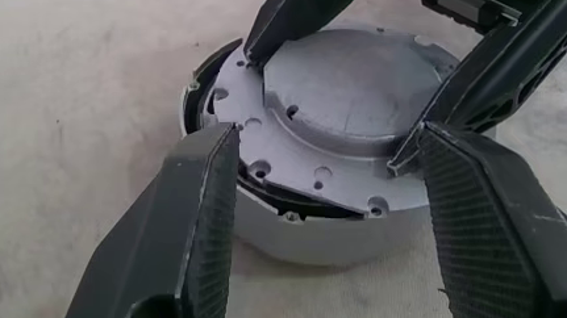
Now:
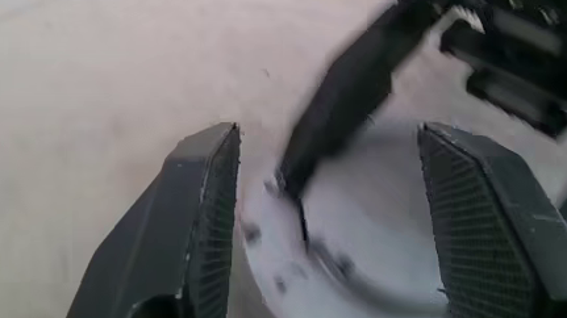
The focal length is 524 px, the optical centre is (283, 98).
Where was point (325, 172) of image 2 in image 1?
[283, 59]
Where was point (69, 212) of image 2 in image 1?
[68, 100]
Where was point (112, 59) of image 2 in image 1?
out of view
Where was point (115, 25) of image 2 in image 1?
out of view
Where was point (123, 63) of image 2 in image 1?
out of view
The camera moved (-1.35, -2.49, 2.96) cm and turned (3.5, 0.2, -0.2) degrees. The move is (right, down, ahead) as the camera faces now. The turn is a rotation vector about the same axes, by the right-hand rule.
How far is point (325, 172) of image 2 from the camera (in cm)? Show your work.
In image 1: (283, 59)
Lens distortion: small
With the camera's turn undone = (283, 59) rotated by (-3.5, -0.2, 0.2) degrees = (281, 91)
Disparity in y = 91 - 172 = -81 px
Pixels from centre = 91 - 98 = -7 px
Depth = (focal length × move down - pixels from centre × move ahead) / disparity = (524 × (-2.49) - (-7) × 2.96) / (-81) = (-1304.76 - (-20.72)) / (-81) = -1284.04 / (-81) = 15.9 cm
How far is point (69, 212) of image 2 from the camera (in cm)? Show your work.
In image 1: (68, 100)
Lens distortion: small
With the camera's turn undone = (68, 100) rotated by (-3.5, -0.2, 0.2) degrees = (65, 131)
Disparity in y = 131 - 212 = -81 px
Pixels from centre = 131 - 98 = 33 px
Depth = (focal length × move down - pixels from centre × move ahead) / disparity = (524 × (-2.49) - 33 × 2.96) / (-81) = (-1304.76 - 97.68) / (-81) = -1402.44 / (-81) = 17.3 cm
